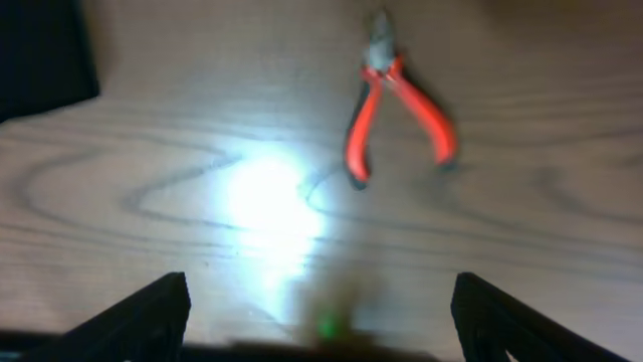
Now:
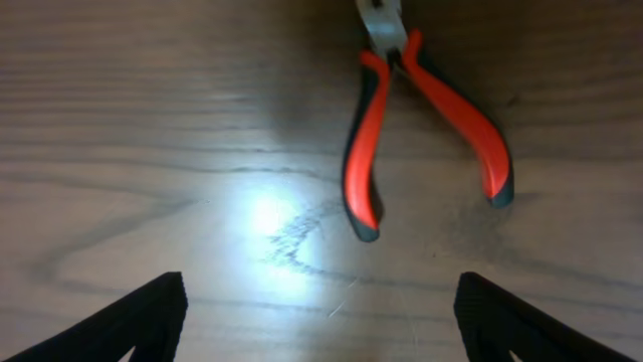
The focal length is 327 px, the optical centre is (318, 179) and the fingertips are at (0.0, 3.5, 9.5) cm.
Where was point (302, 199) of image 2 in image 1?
[316, 160]
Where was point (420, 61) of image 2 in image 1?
[402, 75]
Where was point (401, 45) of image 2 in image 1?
[390, 64]
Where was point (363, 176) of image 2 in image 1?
[359, 147]
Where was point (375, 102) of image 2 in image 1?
[369, 99]
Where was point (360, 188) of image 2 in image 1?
[357, 155]
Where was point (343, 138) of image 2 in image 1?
[347, 122]
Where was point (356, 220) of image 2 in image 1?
[352, 176]
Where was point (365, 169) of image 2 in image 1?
[360, 143]
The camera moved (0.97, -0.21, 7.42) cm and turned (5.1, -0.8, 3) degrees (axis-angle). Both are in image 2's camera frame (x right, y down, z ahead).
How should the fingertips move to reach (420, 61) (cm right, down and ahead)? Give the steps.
Same point in image 1: (402, 75)
Lens distortion: small
With the camera's turn undone = (402, 75) rotated by (-5.1, 0.8, -3) degrees = (400, 102)
Disparity in y = 102 - 61 = 41 px
Pixels from centre = 102 - 179 = -77 px
Depth = (focal length * move down - pixels from centre * move ahead) / disparity = (327 * (-0.21) - (-77) * 7.42) / 41 = (-68.67 - (-571.34)) / 41 = 502.67 / 41 = 12.3 cm
Right of the camera = (x - centre x) * depth / focal length = (420 - 318) * 12.3 / 327 = 3.8 cm
Down from the camera = (y - centre y) * depth / focal length = (61 - 179) * 12.3 / 327 = -4.4 cm
Offset = (right, down, depth) - fingertips = (3.8, -4.4, 12.3) - (0.0, 3.5, 9.5) = (3.8, -7.9, 2.8) cm
Would the fingertips close on that exact spot? no
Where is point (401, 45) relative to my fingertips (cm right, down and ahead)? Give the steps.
Same point in image 1: (390, 64)
Lens distortion: small
With the camera's turn undone = (390, 64) rotated by (-5.1, 0.8, -3) degrees = (388, 92)
Disparity in y = 92 - 45 = 47 px
Pixels from centre = 92 - 179 = -87 px
Depth = (focal length * move down - pixels from centre * move ahead) / disparity = (327 * (-0.21) - (-87) * 7.42) / 47 = (-68.67 - (-645.54)) / 47 = 576.87 / 47 = 12.3 cm
Right of the camera = (x - centre x) * depth / focal length = (401 - 318) * 12.3 / 327 = 3.1 cm
Down from the camera = (y - centre y) * depth / focal length = (45 - 179) * 12.3 / 327 = -5.0 cm
Offset = (right, down, depth) - fingertips = (3.1, -5.0, 12.3) - (0.0, 3.5, 9.5) = (3.1, -8.5, 2.8) cm
Would the fingertips close on that exact spot? no
